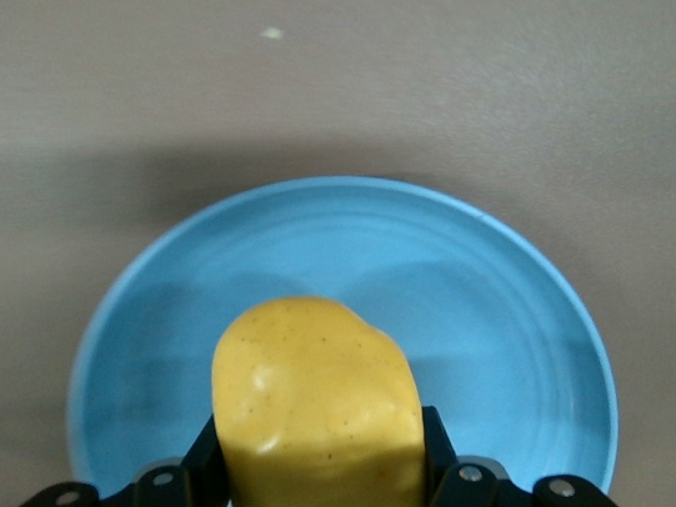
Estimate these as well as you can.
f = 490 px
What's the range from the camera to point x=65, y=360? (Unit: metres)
0.202 m

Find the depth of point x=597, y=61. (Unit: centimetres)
16.6 cm

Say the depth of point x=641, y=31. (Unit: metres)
0.163 m

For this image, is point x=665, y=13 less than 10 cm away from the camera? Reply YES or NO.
NO

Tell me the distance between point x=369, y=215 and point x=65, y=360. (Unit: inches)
5.5 in

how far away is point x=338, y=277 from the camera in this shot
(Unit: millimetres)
179 mm

